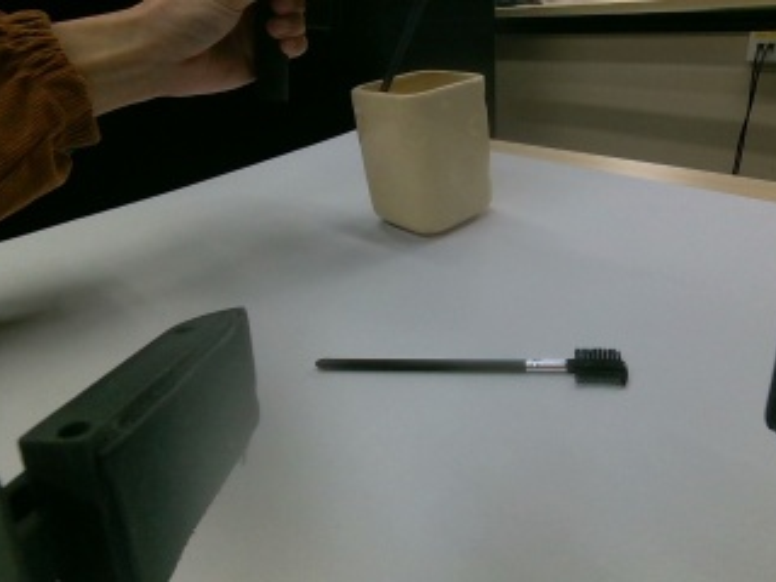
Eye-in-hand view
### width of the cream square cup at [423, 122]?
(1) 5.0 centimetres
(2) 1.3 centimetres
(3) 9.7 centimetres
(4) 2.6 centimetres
(3) 9.7 centimetres

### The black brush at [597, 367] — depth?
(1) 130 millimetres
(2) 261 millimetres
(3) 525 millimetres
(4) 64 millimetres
(2) 261 millimetres

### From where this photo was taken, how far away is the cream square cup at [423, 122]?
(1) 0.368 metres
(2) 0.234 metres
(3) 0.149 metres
(1) 0.368 metres

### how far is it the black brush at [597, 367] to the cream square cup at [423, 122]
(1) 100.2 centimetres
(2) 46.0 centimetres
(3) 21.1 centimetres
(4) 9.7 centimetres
(3) 21.1 centimetres

